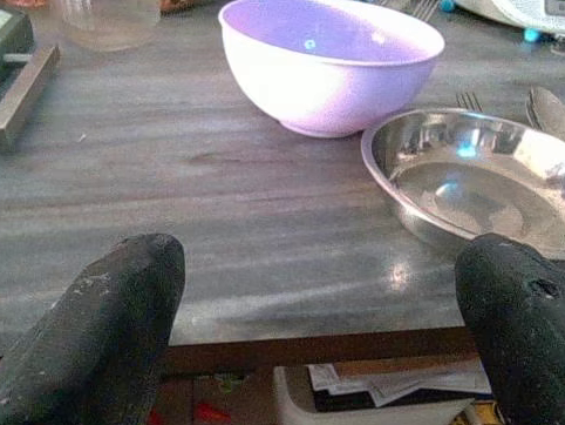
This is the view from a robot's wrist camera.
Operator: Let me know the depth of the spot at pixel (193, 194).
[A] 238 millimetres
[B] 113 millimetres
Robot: [A]
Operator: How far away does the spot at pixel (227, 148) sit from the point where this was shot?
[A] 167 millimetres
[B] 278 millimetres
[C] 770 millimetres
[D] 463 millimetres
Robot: [B]
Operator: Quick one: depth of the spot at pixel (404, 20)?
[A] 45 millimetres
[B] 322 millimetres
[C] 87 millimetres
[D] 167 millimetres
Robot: [B]
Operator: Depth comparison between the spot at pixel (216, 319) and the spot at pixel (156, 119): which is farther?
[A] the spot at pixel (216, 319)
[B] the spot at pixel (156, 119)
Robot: [B]
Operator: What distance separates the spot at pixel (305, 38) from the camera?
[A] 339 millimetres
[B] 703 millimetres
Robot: [A]
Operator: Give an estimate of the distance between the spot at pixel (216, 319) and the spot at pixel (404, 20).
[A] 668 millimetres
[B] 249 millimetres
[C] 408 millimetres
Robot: [B]
